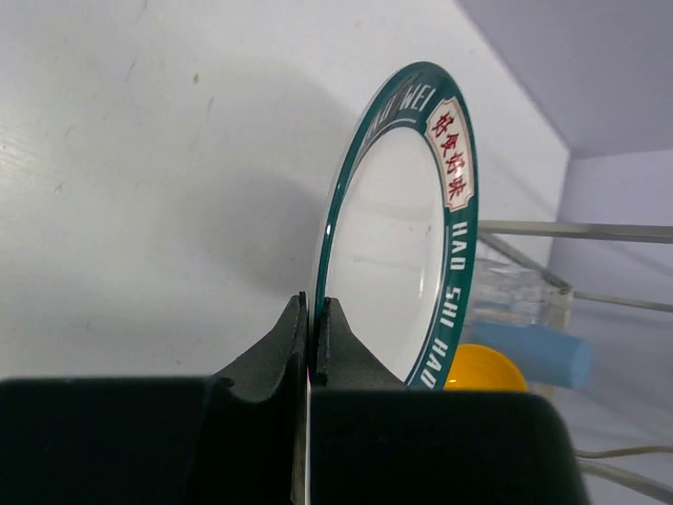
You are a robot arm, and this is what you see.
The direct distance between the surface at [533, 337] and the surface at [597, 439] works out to 14.8 inches.
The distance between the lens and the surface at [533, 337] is 19.7 inches.
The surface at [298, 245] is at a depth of 16.4 inches.
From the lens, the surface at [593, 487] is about 27.9 inches away.
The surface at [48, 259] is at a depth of 11.0 inches.
